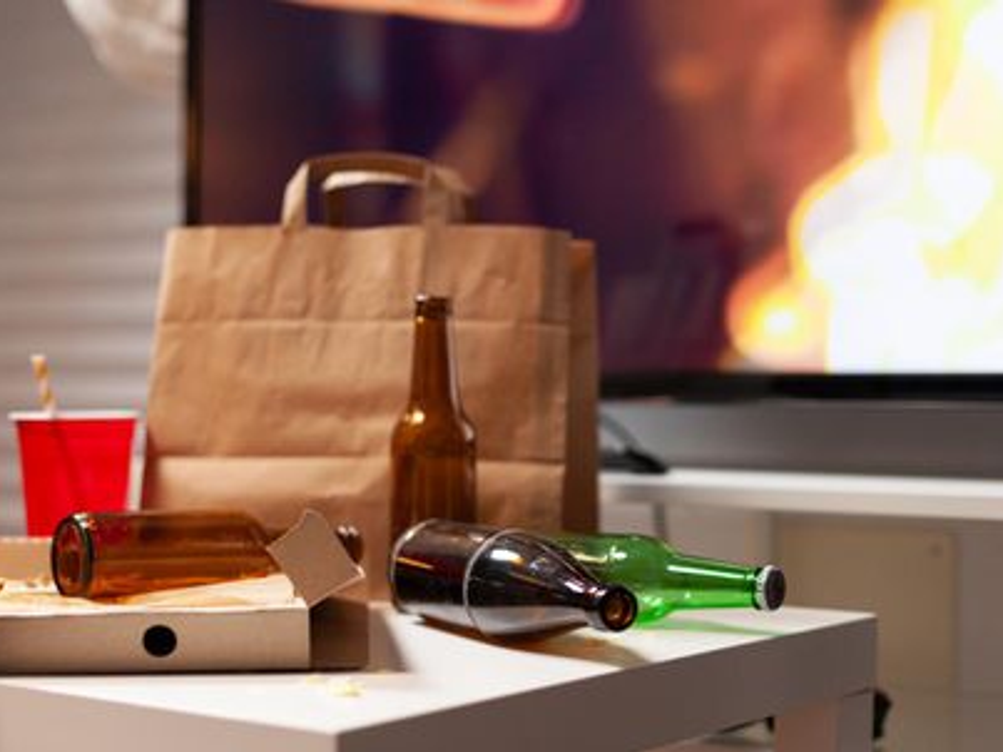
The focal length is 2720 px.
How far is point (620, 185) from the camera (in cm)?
255.5
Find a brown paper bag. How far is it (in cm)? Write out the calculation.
Location: (344, 357)
Edges: (155, 367), (593, 352)
Size in the image = √((593 − 155)² + (367 − 352)²) = 438 px
Actual size ≈ 34.7 cm
Distance = focal length × actual size ÷ size in the image = 2720 × 34.7 ÷ 438 = 215.5 cm
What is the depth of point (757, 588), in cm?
177.7
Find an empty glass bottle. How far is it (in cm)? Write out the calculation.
Location: (163, 551)
Edges: (53, 556), (359, 539)
Size in the image = √((359 − 53)² + (556 − 539)²) = 306 px
Actual size ≈ 20.7 cm
Distance = focal length × actual size ÷ size in the image = 2720 × 20.7 ÷ 306 = 184.0 cm
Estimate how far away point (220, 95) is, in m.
2.80
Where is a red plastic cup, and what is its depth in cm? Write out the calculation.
Location: (73, 464)
Edges: (26, 506), (133, 412)
Size in the image = √((133 − 26)² + (506 − 412)²) = 142 px
Actual size ≈ 11.1 cm
Distance = focal length × actual size ÷ size in the image = 2720 × 11.1 ÷ 142 = 212.6 cm
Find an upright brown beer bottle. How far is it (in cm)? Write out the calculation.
Location: (431, 429)
Edges: (431, 516), (434, 297)
Size in the image = √((434 − 431)² + (516 − 297)²) = 219 px
Actual size ≈ 16.5 cm
Distance = focal length × actual size ÷ size in the image = 2720 × 16.5 ÷ 219 = 204.9 cm
